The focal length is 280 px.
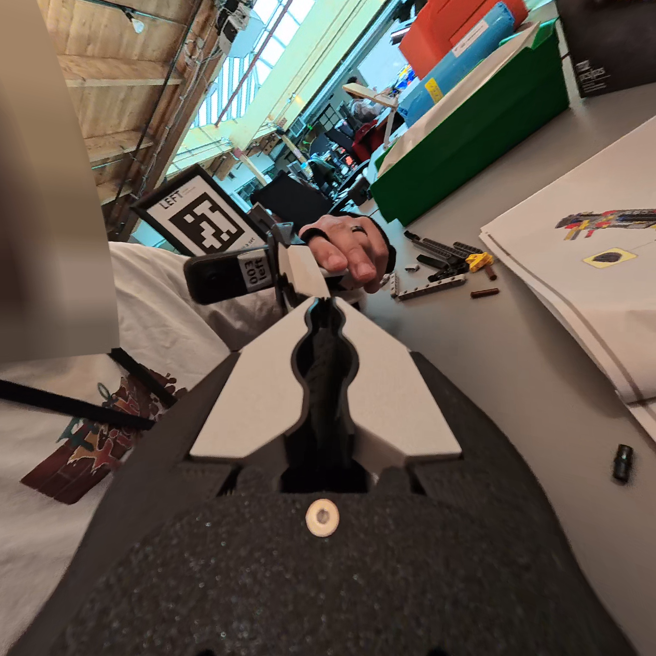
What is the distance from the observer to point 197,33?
154.02 inches

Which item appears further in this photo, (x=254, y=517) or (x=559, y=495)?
(x=559, y=495)

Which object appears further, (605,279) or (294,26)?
(294,26)

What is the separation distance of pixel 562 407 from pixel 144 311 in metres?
0.446

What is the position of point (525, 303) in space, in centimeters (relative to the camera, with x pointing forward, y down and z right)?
(22.6, -2.0, 16.2)

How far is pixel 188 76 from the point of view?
417.6 cm

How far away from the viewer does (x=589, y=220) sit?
231 mm

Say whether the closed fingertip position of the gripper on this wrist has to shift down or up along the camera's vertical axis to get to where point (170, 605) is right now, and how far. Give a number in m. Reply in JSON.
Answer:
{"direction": "down", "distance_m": 0.056}

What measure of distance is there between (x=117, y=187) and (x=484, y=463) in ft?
22.244

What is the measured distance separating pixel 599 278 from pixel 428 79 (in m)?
1.153

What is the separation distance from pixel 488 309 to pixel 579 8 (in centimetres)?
36.2

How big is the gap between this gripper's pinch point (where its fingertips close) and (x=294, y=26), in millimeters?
7319

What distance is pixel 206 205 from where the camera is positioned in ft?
2.611

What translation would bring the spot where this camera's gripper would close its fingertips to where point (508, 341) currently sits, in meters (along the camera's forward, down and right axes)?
(0.062, 0.026, 0.142)

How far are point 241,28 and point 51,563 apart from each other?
5.224 metres

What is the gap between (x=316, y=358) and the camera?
37.4 centimetres

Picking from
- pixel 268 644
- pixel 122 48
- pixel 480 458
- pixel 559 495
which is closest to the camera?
pixel 268 644

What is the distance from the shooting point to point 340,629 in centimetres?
3.8

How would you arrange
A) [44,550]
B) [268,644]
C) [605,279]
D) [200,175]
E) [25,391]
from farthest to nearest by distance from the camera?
[200,175]
[25,391]
[44,550]
[605,279]
[268,644]

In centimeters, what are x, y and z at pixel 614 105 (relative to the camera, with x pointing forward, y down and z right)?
(31.3, -25.3, 32.6)

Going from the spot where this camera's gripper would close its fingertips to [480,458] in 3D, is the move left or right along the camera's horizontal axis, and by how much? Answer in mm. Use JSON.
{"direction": "right", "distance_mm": 36}

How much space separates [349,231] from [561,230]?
7.54 inches

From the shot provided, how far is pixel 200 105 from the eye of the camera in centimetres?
435.9

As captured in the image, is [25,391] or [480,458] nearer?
[480,458]

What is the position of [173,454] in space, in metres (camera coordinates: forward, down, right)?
(0.064, 0.029, -0.036)

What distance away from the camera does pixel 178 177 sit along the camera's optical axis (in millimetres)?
761

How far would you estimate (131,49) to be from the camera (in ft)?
11.661
